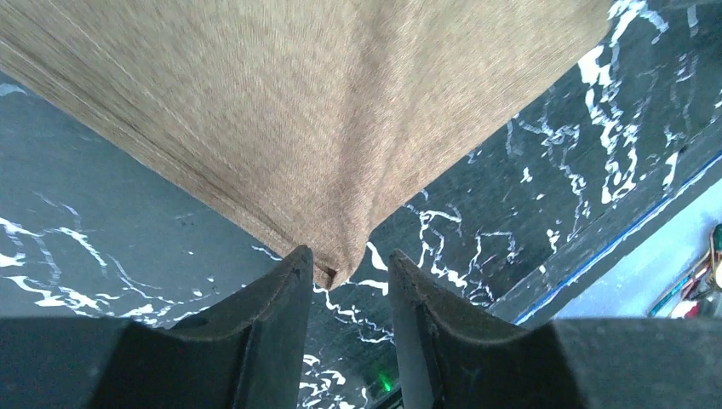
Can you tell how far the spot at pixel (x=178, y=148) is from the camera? 165 mm
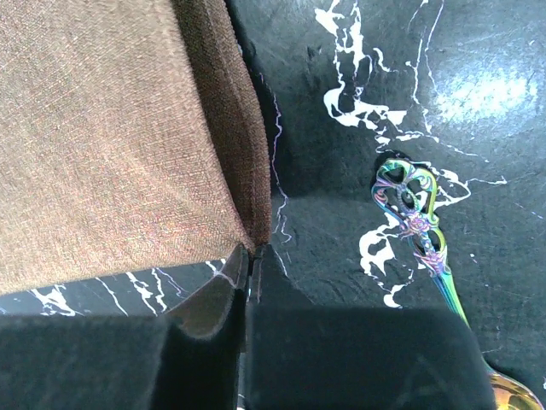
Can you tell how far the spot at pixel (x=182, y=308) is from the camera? 83 mm
